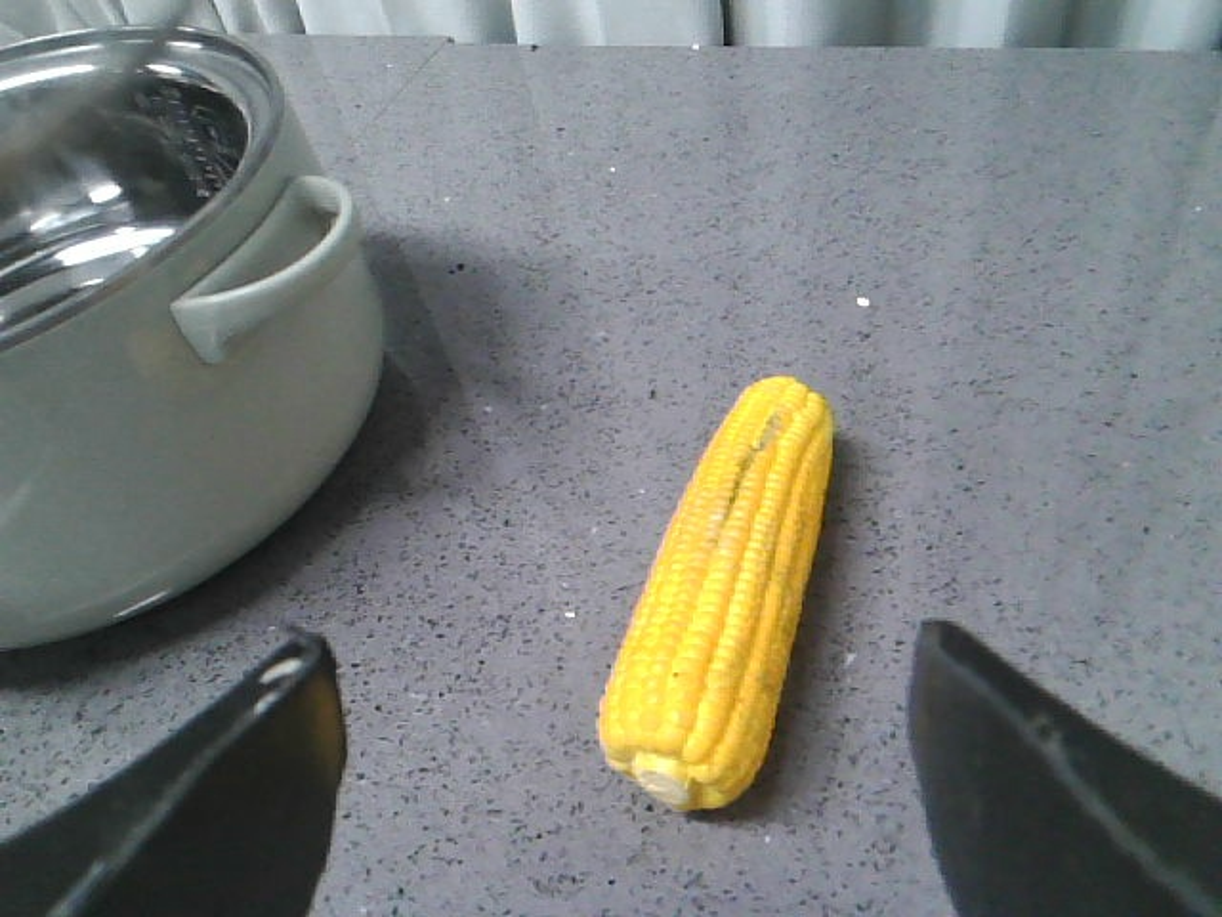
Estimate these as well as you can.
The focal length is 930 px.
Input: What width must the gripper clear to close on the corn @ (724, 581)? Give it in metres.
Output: Around 0.048 metres, I'd say.
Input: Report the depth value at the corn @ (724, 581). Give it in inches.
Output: Roughly 10.8 inches.
